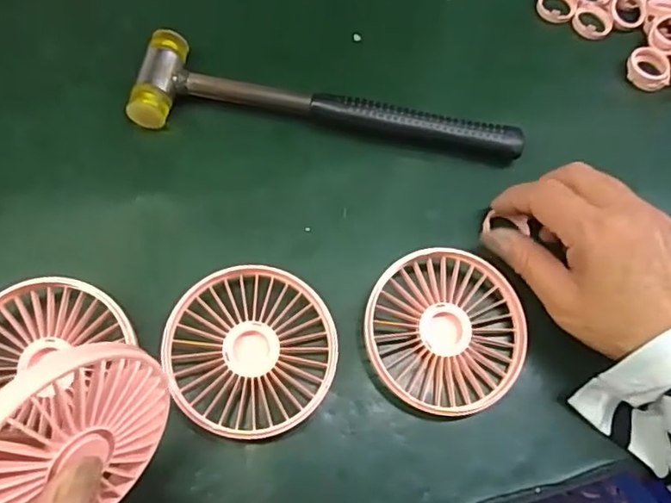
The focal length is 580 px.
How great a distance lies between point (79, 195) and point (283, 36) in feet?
0.57

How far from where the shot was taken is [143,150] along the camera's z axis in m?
0.36

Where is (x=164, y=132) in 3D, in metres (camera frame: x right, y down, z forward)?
(-0.108, -0.075, 0.365)

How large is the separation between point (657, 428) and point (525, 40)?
0.27 meters

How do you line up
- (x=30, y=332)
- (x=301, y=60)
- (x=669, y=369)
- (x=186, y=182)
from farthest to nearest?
(x=301, y=60) > (x=186, y=182) > (x=30, y=332) > (x=669, y=369)

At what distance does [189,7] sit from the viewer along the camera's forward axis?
1.309 feet

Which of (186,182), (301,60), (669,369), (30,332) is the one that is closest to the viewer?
(669,369)

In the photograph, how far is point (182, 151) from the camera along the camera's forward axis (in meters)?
0.36

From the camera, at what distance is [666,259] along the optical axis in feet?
0.92

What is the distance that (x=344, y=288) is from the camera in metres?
0.33

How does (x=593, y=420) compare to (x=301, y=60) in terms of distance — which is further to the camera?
(x=301, y=60)

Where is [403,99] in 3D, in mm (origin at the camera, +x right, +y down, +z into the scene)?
(47, -104, 396)

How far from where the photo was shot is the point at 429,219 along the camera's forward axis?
35.6 centimetres

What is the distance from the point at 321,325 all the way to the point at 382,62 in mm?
196

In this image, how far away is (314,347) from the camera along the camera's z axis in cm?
31.4

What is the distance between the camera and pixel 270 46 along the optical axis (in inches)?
15.63

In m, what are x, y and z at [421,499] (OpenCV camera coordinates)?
(0.044, 0.126, 0.295)

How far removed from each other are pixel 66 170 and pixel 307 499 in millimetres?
237

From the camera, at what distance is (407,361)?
0.32 m

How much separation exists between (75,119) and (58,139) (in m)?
0.02

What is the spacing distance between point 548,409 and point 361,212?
0.15 metres

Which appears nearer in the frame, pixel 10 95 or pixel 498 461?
pixel 498 461
